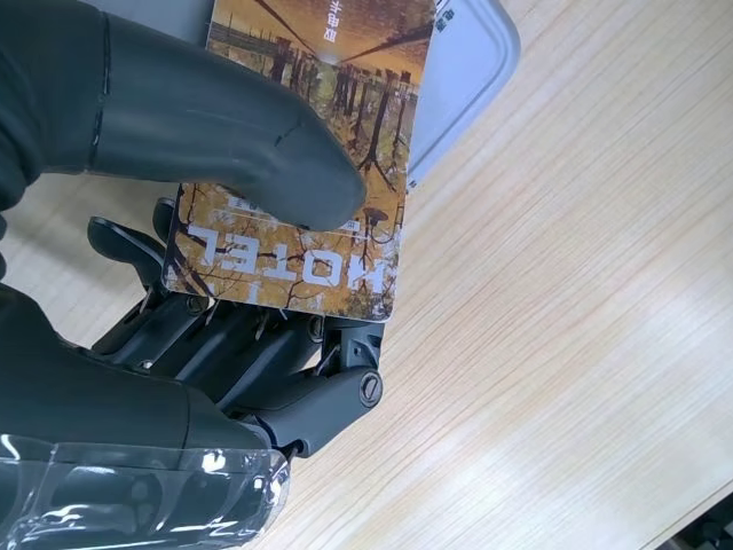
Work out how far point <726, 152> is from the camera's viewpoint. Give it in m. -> about 0.237 metres
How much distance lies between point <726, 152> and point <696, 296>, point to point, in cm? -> about 8.2 centimetres
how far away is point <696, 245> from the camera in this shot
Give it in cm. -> about 26.0 centimetres
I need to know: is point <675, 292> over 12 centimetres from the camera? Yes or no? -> yes
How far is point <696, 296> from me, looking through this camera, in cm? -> about 28.0 centimetres
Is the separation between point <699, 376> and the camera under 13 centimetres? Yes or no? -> no
